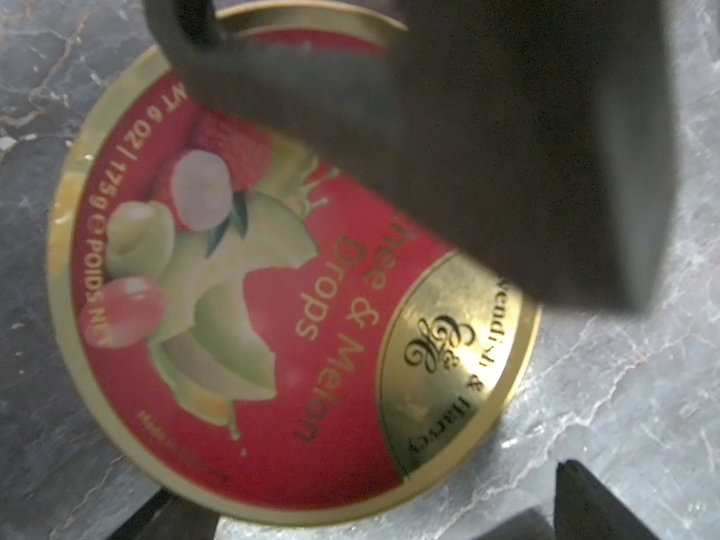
depth of point 571,333
[A] 11.7 cm
[B] 47.7 cm
[C] 23.7 cm
[D] 5.8 cm
A
Could you tell me how far apart point 125,505 and point 209,422 really are?
[A] 12.8 cm
[B] 7.2 cm
B
What's the distance to point 69,500 from the camera position?
[A] 12.3 cm
[B] 21.0 cm
A
Depth-wise, point 314,494 or point 125,505: which comes first?
[A] point 125,505
[B] point 314,494
B
What distance separates point 209,422 from the camera?
[A] 16.1 cm
[B] 32.8 cm
[C] 7.9 cm
[D] 66.8 cm
C
What distance is point 475,329 from the camera at?
[A] 4.7 cm
[B] 7.8 cm
[C] 2.8 cm
[D] 1.7 cm
B
